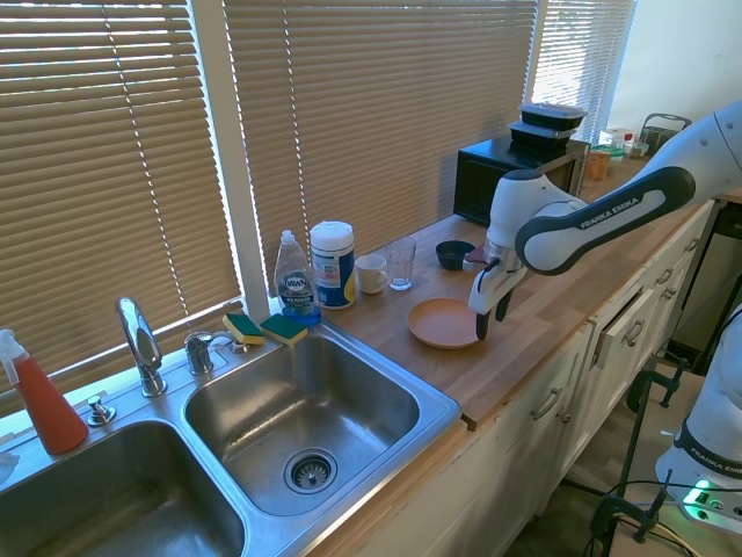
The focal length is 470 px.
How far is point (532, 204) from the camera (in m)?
0.82
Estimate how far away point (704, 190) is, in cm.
64.4
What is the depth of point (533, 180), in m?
0.80
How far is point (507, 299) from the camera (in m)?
1.01
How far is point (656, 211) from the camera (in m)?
0.66
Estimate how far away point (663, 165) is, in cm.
64.8
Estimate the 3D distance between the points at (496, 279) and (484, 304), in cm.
5.4
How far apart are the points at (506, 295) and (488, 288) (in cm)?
15.9
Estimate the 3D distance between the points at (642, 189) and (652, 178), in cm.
1.9
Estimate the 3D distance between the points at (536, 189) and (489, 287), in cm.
19.2
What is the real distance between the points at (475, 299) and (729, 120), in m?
0.46
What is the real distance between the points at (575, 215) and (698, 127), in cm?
19.3
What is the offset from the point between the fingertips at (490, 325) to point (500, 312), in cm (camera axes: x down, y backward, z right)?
-2.6, -1.9, 2.6
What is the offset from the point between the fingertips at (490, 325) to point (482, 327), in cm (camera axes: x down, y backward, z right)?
0.0, 5.1, -3.0
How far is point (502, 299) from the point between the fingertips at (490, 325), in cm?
6.1
